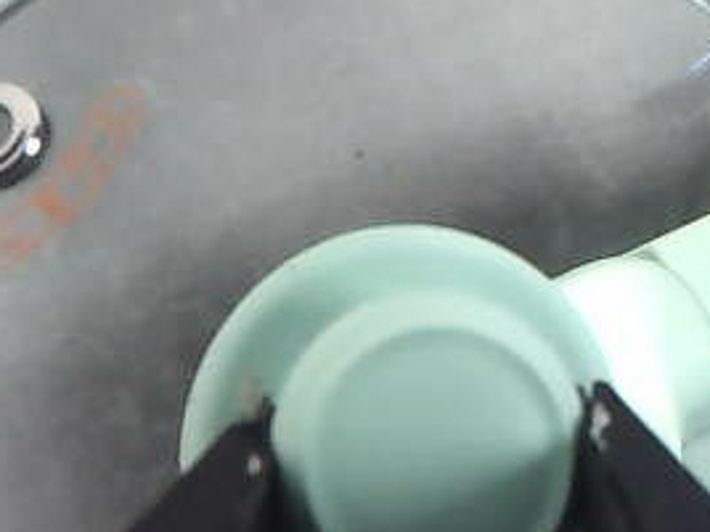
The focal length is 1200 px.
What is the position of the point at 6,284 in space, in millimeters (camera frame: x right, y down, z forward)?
(-43, 2, 153)

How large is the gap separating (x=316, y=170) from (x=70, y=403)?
0.042 m

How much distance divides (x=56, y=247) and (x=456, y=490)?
0.067 meters

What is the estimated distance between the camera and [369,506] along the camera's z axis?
10.9 cm

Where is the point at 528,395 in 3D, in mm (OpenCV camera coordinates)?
(16, 12, 111)

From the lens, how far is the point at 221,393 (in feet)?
0.428

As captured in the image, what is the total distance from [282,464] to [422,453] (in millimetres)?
13

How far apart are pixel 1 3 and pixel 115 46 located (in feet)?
0.049

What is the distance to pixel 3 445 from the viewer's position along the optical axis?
154mm

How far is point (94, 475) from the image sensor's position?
0.154 m

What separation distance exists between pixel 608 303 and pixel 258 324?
0.249 metres

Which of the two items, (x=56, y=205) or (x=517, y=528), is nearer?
(x=517, y=528)

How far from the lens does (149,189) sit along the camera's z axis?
152 millimetres

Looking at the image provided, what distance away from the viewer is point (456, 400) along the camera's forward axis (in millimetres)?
110

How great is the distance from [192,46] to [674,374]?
246 millimetres

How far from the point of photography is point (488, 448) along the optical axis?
11.0 cm

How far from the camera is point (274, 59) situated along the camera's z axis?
152 mm

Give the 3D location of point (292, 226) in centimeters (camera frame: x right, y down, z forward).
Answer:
(-0.8, -0.5, 15.3)

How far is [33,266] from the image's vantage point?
0.501 feet

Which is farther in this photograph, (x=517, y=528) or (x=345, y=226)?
(x=345, y=226)
